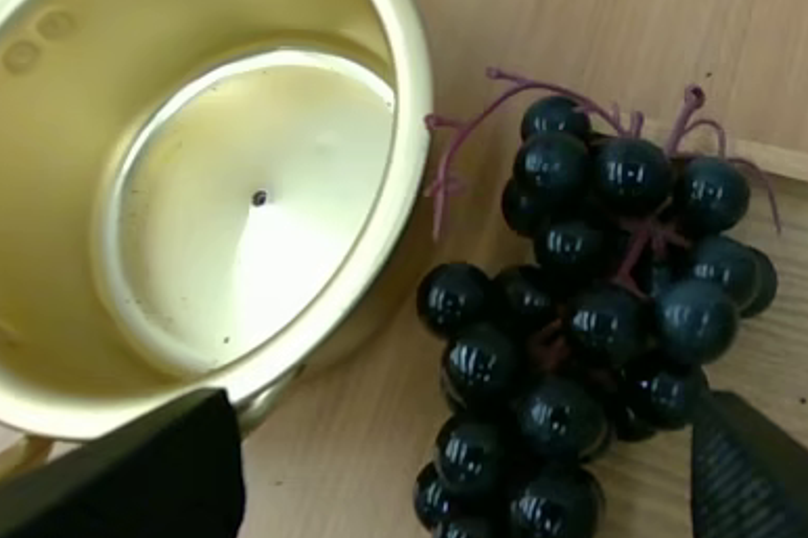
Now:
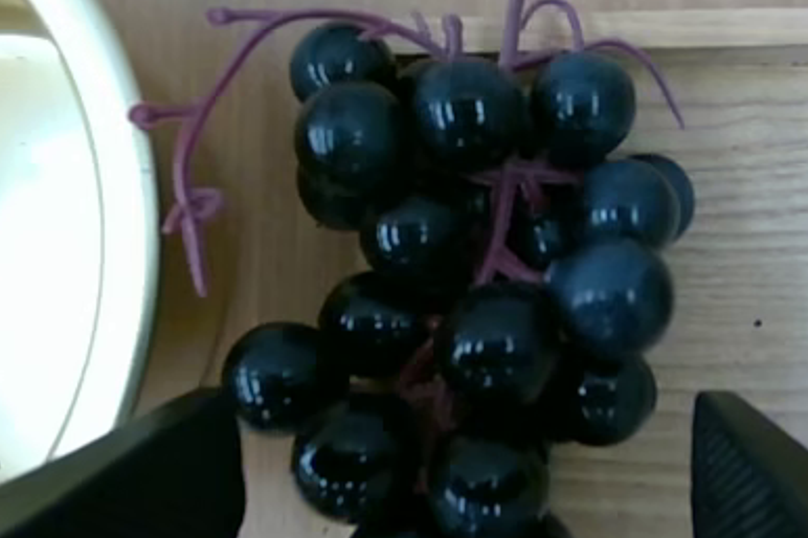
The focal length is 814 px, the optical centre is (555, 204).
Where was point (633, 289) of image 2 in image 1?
[708, 313]
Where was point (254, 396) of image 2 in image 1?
[437, 304]
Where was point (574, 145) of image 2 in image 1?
[697, 220]
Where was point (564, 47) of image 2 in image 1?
[710, 155]
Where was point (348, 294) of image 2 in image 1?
[514, 274]
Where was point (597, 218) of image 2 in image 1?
[699, 270]
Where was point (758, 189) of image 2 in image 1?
out of view
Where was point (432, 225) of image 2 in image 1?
[585, 242]
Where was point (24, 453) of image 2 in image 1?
[249, 336]
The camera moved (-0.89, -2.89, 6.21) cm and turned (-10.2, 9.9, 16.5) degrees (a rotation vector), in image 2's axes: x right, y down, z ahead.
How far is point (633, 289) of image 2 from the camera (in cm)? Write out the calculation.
Match in image 1: (708, 313)
Lens distortion: small
Corrected for the turn = (708, 313) rotated by (10.2, -9.9, -16.5) degrees = (570, 142)
Shift in y = 142 - 289 = -147 px
Pixels from centre = 142 - 204 = -62 px
Depth = (focal length * move down - pixels from centre * move ahead) / shift = (814 * (-2.89) - (-62) * 6.21) / (-147) = (-2352.46 - (-385.02)) / (-147) = -1967.44 / (-147) = 13.4 cm
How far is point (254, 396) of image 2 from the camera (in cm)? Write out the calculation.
Match in image 1: (437, 304)
Lens distortion: small
Corrected for the turn = (437, 304) rotated by (10.2, -9.9, -16.5) degrees = (306, 212)
Shift in y = 212 - 396 = -184 px
Pixels from centre = 212 - 204 = 8 px
Depth = (focal length * move down - pixels from centre * move ahead) / shift = (814 * (-2.89) - 8 * 6.21) / (-184) = (-2352.46 - 49.68) / (-184) = -2402.14 / (-184) = 13.1 cm
